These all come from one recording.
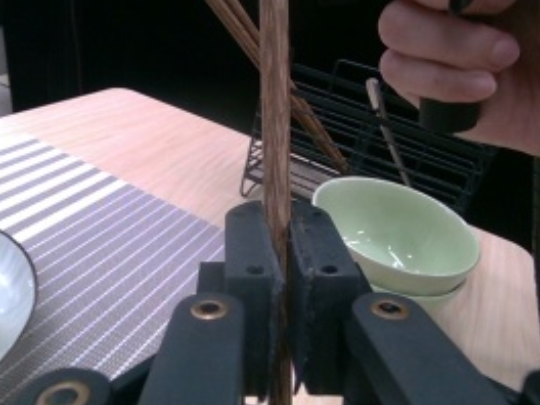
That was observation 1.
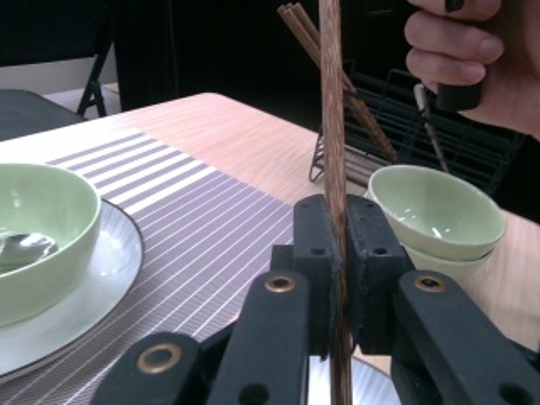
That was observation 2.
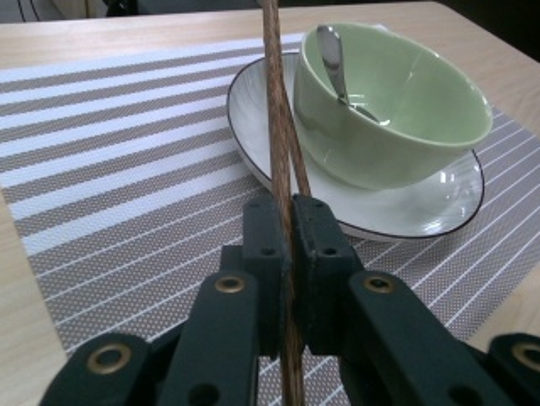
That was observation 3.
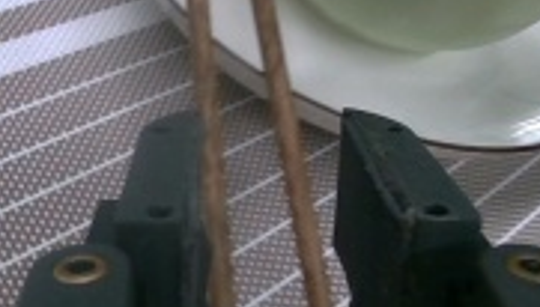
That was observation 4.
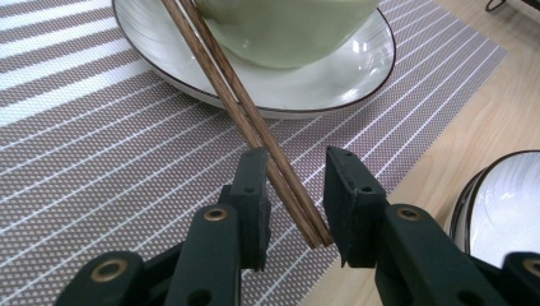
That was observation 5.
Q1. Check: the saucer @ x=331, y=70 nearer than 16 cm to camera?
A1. no

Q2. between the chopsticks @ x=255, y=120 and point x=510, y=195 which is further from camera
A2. point x=510, y=195

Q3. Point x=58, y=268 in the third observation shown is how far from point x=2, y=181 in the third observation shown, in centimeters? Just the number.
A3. 6.2

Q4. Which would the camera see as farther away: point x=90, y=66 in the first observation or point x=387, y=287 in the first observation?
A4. point x=90, y=66 in the first observation

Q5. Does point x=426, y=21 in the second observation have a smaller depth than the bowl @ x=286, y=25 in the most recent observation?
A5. no

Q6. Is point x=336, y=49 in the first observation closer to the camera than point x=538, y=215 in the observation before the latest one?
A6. no

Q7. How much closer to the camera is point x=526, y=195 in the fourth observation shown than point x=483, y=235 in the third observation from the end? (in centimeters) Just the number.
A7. 5.4

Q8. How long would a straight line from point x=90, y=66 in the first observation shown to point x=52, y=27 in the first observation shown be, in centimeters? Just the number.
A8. 17.1

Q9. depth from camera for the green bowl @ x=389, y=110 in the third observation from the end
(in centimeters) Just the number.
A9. 28.3

